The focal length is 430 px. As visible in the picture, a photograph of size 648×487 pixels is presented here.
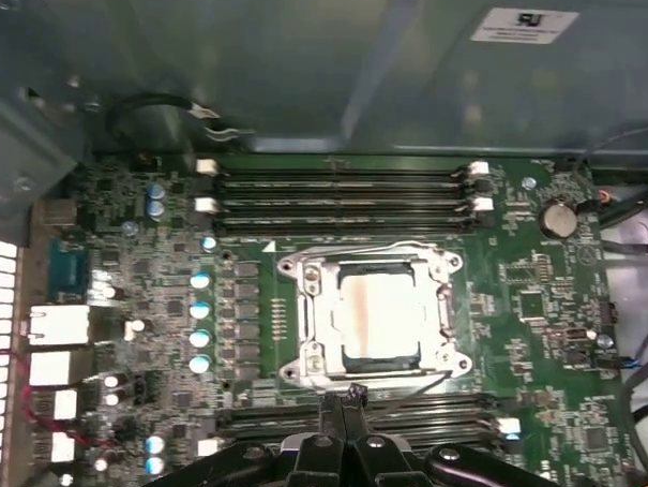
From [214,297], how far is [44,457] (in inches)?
4.01

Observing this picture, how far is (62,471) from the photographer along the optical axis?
187 mm

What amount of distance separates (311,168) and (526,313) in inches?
5.83

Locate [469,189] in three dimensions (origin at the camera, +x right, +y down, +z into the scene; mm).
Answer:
(81, -30, 238)

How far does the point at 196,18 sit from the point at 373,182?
0.13 m

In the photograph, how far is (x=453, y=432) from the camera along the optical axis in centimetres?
21.8

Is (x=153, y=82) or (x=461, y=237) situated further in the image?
(x=461, y=237)

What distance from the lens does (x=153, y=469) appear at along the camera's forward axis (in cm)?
19.8

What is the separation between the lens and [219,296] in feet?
0.72

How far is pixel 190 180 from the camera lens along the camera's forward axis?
0.23m

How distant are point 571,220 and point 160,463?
0.26 m

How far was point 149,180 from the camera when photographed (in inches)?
8.93

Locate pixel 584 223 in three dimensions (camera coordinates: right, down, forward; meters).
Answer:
(0.158, -0.012, 0.260)

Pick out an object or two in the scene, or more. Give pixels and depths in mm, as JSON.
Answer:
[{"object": "green board", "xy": [531, 307], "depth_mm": 245}]

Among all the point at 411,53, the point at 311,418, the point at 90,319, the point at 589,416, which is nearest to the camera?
the point at 411,53

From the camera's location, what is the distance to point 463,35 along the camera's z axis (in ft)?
0.49

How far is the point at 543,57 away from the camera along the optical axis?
16.2cm

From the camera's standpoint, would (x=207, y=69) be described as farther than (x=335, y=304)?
No
